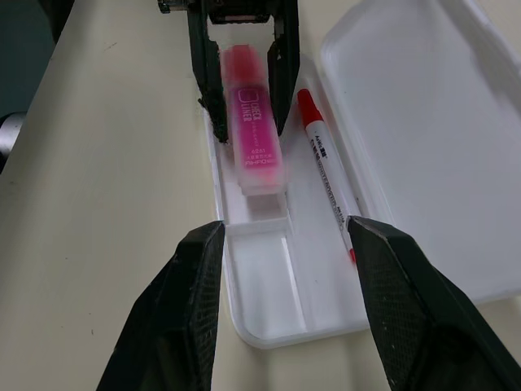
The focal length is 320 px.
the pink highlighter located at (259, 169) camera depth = 6.7 in.
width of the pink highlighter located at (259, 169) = 1.0 in.
